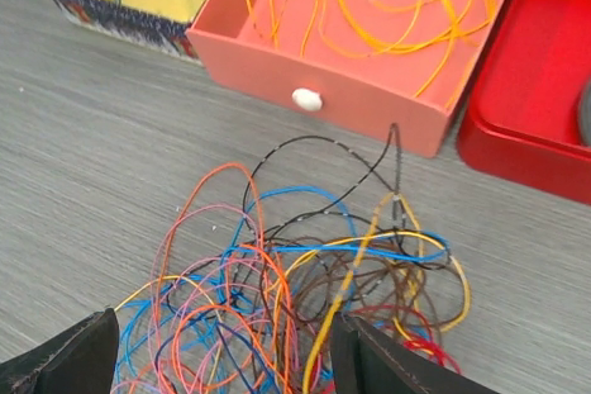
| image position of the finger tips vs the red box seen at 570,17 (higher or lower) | lower |
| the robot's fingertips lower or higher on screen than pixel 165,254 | lower |
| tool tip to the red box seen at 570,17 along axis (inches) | 10 |
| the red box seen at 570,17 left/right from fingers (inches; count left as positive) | -9 |
